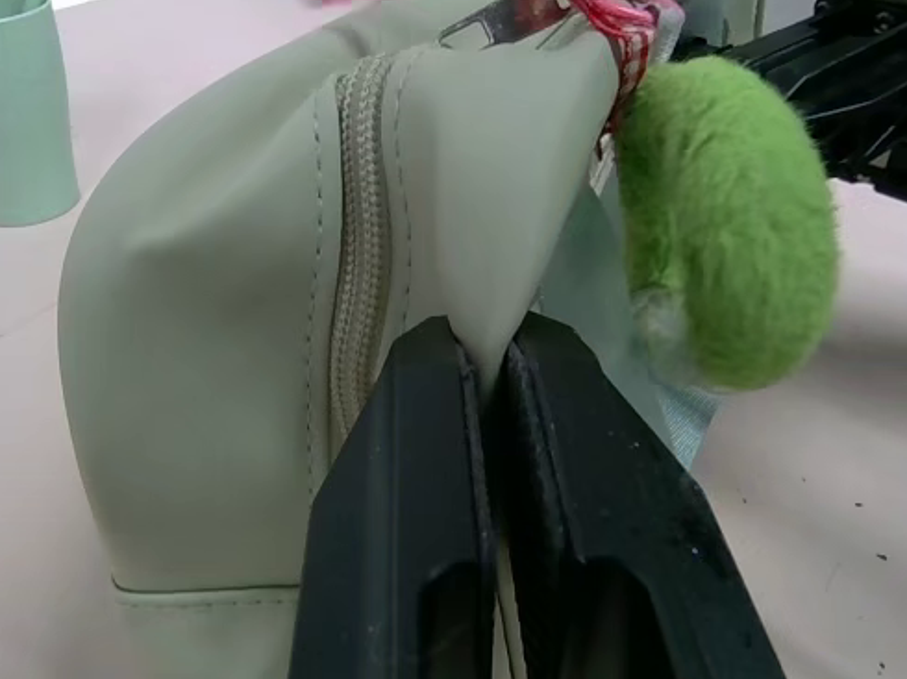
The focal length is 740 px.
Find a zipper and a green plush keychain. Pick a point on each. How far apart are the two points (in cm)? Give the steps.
Zipper: pixel (363, 278), depth ≈ 10.8 cm
Green plush keychain: pixel (726, 193), depth ≈ 9.7 cm
Offset across the image ≈ 5.0 cm
Depth offset = 10.8 - 9.7 = 1.1 cm
Straight-line distance = sqrt(offset across the image^2 + depth offset^2) = sqrt(5.0^2 + 1.1^2) = 5.1 cm
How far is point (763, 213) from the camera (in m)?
0.094
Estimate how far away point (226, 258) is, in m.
0.108
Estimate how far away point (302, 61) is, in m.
0.128
